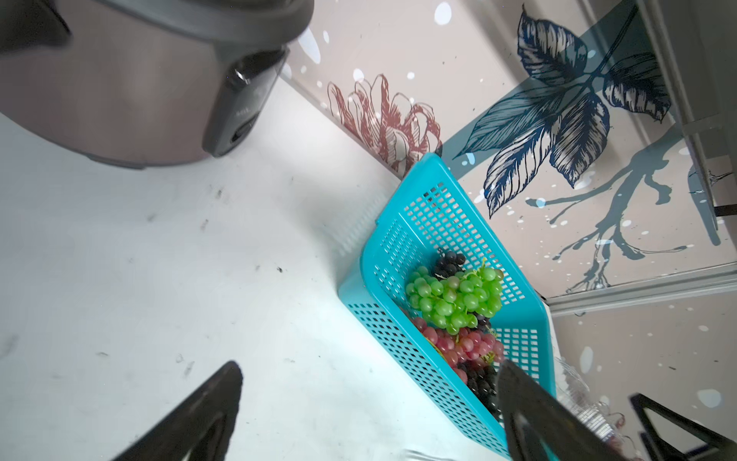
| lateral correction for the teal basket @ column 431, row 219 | right |
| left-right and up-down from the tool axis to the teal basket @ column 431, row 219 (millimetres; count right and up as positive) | (109, -102) |
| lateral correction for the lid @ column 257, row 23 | left |
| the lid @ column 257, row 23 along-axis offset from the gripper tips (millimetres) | 115 |
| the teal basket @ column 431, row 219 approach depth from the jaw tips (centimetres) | 33.2 |
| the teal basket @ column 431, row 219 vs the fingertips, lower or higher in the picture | higher |
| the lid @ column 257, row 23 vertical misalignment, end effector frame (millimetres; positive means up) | 117 |
